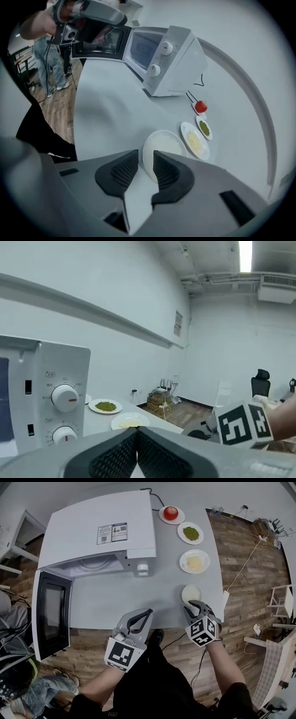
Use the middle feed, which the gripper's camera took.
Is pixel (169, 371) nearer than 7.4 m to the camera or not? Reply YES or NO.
YES
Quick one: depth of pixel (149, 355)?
About 2.37 m
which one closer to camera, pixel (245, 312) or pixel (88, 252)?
Pixel (88, 252)
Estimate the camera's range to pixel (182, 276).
About 2.64 m
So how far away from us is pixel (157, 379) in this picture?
About 2.74 m
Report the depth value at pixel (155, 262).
About 1.93 m
